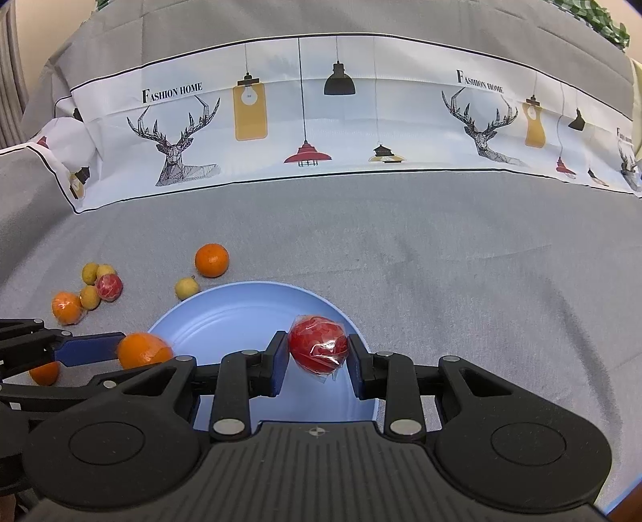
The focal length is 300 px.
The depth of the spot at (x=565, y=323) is 235 millimetres.
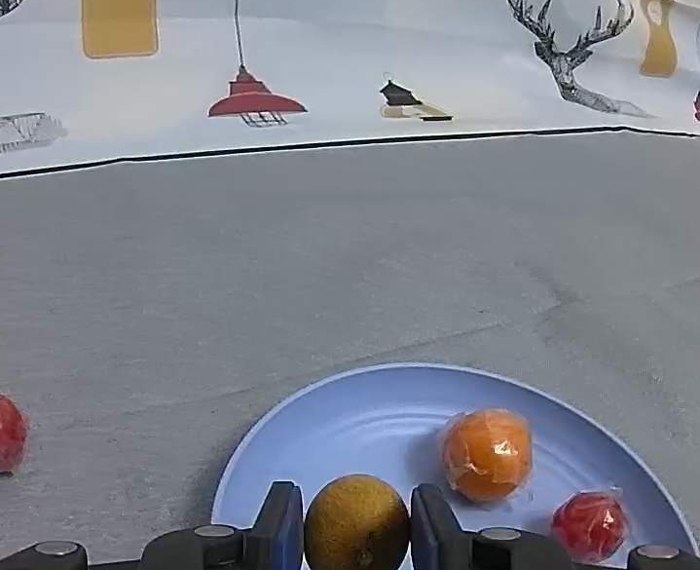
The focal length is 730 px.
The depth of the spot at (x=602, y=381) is 381 millimetres.
